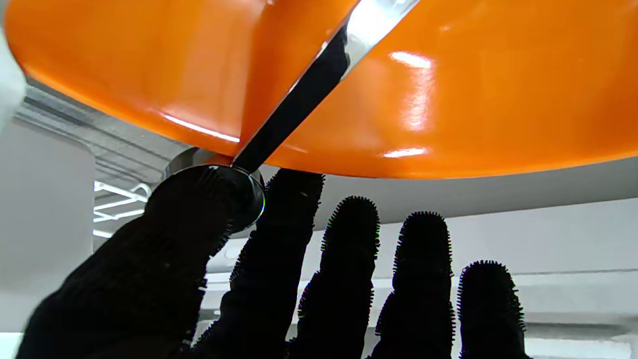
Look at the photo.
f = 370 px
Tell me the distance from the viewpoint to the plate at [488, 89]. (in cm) Approximately 10.3cm.
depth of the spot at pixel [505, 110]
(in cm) Its depth is about 10.3cm.
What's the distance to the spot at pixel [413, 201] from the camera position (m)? 0.316m from the camera.
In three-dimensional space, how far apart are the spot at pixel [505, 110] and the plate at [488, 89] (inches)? They're about 0.3in apart.
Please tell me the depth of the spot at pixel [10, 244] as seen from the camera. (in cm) Close to 13.2cm.
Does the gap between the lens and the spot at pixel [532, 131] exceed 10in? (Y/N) N
